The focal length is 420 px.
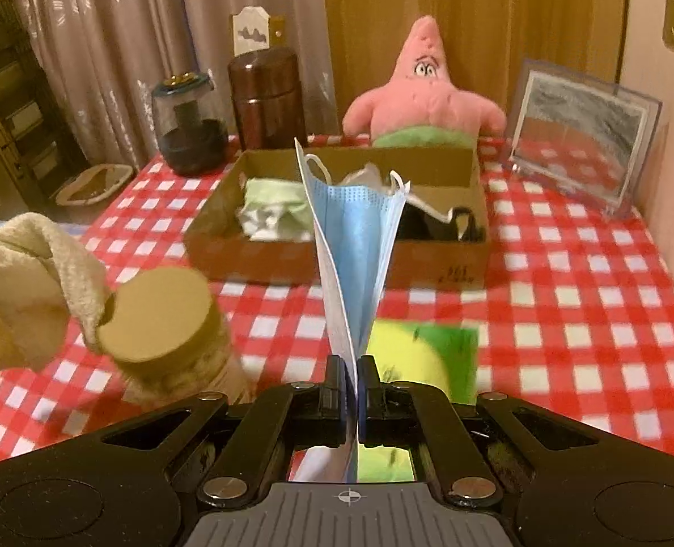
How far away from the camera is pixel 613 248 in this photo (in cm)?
45.1

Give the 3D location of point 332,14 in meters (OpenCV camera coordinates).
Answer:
(-0.010, -0.421, 0.598)

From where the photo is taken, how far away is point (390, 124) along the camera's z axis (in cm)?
56.2

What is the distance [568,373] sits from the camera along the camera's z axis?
1.118 feet

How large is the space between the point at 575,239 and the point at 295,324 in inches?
14.00

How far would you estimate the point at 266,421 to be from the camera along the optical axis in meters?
0.078

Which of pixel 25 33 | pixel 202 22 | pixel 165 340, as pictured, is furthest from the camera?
pixel 25 33

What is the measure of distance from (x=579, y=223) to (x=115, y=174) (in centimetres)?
209.0

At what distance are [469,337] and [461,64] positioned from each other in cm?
51.2

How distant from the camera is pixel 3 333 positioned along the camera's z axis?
0.246 meters

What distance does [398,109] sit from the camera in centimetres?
54.8

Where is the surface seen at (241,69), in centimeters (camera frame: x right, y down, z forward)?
(-14.1, -29.4, 55.3)

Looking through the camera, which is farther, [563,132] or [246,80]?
[246,80]

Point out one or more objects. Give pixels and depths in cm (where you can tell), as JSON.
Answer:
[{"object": "pink star plush", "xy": [423, 94], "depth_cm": 53.5}, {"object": "tan lid", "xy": [162, 319], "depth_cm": 27.1}, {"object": "brown cardboard box", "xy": [285, 261], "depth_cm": 44.7}, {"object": "blue face mask", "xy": [359, 241]}]

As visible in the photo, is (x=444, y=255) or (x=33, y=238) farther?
(x=444, y=255)

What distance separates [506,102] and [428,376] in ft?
1.838

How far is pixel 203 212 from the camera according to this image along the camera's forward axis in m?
0.495

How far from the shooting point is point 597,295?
402mm
